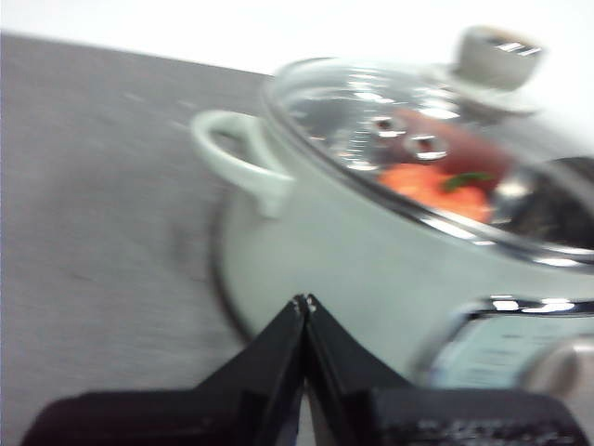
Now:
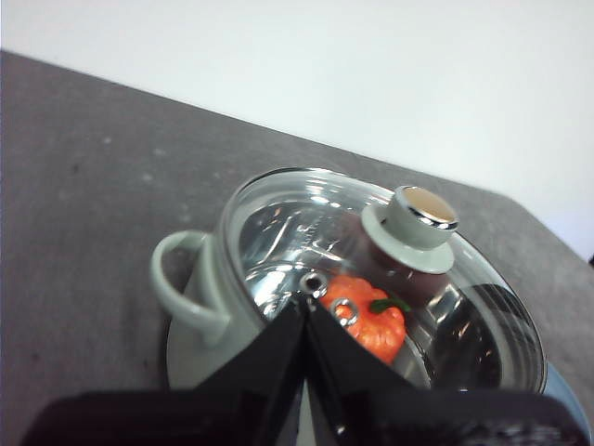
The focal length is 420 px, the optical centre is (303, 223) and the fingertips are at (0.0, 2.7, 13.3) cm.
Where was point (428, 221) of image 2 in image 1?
[511, 50]
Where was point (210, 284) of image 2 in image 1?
[263, 153]
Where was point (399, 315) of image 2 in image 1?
[477, 192]
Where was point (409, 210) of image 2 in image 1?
[487, 42]
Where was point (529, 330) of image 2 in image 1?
out of view
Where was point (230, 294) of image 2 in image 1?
[288, 151]
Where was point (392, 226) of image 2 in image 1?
[468, 70]
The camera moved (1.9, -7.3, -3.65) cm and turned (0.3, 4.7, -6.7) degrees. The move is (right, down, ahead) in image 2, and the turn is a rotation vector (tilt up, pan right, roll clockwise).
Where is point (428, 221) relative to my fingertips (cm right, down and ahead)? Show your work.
In image 1: (511, 50)
Lens distortion: small
Without the rotation = (511, 50) rotated by (-0.3, -4.7, 6.7) degrees = (487, 81)
Disparity in y = 81 - 221 = -140 px
Pixels from centre = 81 - 223 = -142 px
Depth = (focal length * move down - pixels from centre * move ahead) / disparity = (420 * (-7.3) - (-142) * (-3.65)) / (-140) = (-3066 - 518.3) / (-140) = -3584.3 / (-140) = 25.6 cm
Right of the camera = (x - centre x) * depth / focal length = (428 - 303) * 25.6 / 420 = 7.6 cm
Down from the camera = (y - centre y) * depth / focal length = (221 - 223) * 25.6 / 420 = -0.1 cm
Offset = (right, down, depth) - fingertips = (7.6, -0.1, 25.6) - (0.0, 2.7, 13.3) = (7.6, -2.8, 12.3) cm
Between the fingers? no
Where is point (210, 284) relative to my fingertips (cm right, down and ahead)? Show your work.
In image 1: (263, 153)
Lens distortion: small
Without the rotation = (263, 153) rotated by (-0.3, -4.7, 6.7) degrees = (236, 148)
Disparity in y = 148 - 284 = -136 px
Pixels from centre = 148 - 223 = -75 px
Depth = (focal length * move down - pixels from centre * move ahead) / disparity = (420 * (-7.3) - (-75) * (-3.65)) / (-136) = (-3066 - 273.75) / (-136) = -3339.75 / (-136) = 24.6 cm
Right of the camera = (x - centre x) * depth / focal length = (210 - 303) * 24.6 / 420 = -5.4 cm
Down from the camera = (y - centre y) * depth / focal length = (284 - 223) * 24.6 / 420 = 3.6 cm
Offset = (right, down, depth) - fingertips = (-5.4, 3.6, 24.6) - (0.0, 2.7, 13.3) = (-5.4, 0.9, 11.3) cm
Between the fingers? no
